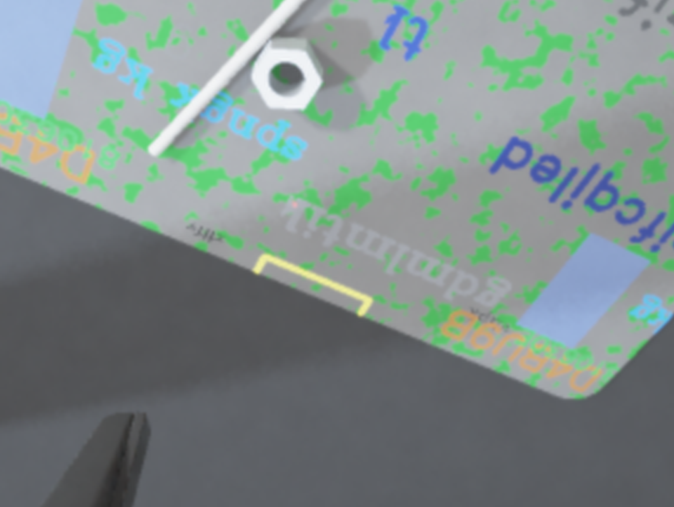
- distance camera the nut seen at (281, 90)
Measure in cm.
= 29.3
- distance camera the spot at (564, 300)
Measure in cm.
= 34.5
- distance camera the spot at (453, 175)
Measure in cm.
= 31.5
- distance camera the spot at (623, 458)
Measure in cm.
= 39.8
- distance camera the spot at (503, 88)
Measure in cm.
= 29.6
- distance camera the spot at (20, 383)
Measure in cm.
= 38.2
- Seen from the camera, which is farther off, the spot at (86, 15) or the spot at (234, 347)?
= spot at (234, 347)
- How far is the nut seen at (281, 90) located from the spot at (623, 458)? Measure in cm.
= 23.7
